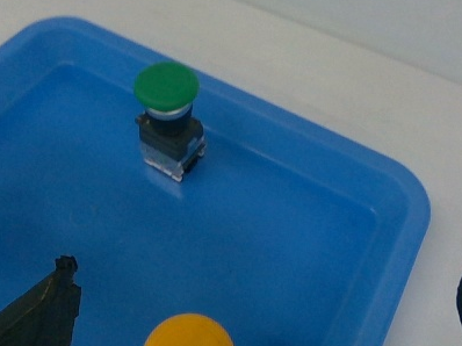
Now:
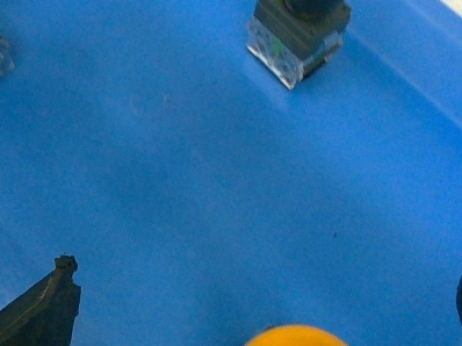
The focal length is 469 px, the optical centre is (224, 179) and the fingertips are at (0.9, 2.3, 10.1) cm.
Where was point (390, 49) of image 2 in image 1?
[242, 136]
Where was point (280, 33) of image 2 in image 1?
[159, 147]
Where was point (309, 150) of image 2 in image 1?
[202, 218]
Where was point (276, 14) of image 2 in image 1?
[153, 137]
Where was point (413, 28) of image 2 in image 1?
[252, 120]
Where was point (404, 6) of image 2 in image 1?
[241, 108]
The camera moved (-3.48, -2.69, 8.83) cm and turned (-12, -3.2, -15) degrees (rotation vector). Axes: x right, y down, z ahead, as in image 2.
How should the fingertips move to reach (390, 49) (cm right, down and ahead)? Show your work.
Match in image 1: (242, 136)
Lens distortion: small
With the camera's turn undone = (242, 136) rotated by (12, 3.2, 15) degrees = (294, 44)
Parallax in x = 294 - 390 = -96 px
Pixels from centre = 294 - 224 = 70 px
Depth = (focal length * move right - pixels from centre * move ahead) / parallax = (469 * (-3.48) - 70 * 8.83) / (-96) = (-1632.12 - 618.1) / (-96) = -2250.22 / (-96) = 23.4 cm
Right of the camera = (x - centre x) * depth / focal length = (390 - 224) * 23.4 / 469 = 8.3 cm
Down from the camera = (y - centre y) * depth / focal length = (49 - 179) * 23.4 / 469 = -6.5 cm
From the fingertips = (right, down, depth) - fingertips = (8.3, -6.5, 23.4) - (0.9, 2.3, 10.1) = (7.4, -8.8, 13.3) cm
Would closing now pinch that exact spot? no
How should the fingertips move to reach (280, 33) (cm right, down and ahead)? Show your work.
Match in image 1: (159, 147)
Lens distortion: small
With the camera's turn undone = (159, 147) rotated by (12, 3.2, 15) degrees = (207, 34)
Parallax in x = 207 - 280 = -73 px
Pixels from centre = 207 - 224 = -17 px
Depth = (focal length * move right - pixels from centre * move ahead) / parallax = (469 * (-3.48) - (-17) * 8.83) / (-73) = (-1632.12 - (-150.11)) / (-73) = -1482.01 / (-73) = 20.3 cm
Right of the camera = (x - centre x) * depth / focal length = (280 - 224) * 20.3 / 469 = 2.4 cm
Down from the camera = (y - centre y) * depth / focal length = (33 - 179) * 20.3 / 469 = -6.3 cm
From the fingertips = (right, down, depth) - fingertips = (2.4, -6.3, 20.3) - (0.9, 2.3, 10.1) = (1.5, -8.6, 10.2) cm
Would closing now pinch that exact spot? no
